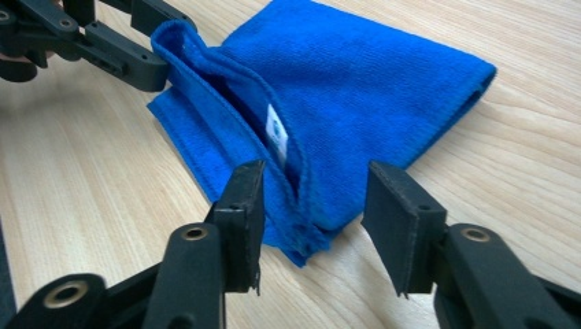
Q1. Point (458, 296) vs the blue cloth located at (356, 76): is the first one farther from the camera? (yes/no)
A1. no

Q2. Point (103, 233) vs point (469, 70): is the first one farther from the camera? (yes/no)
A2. yes

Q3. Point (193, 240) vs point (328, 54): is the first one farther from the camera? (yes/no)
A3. no

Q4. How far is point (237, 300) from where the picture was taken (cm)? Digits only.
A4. 13.0

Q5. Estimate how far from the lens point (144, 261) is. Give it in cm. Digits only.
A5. 14.8

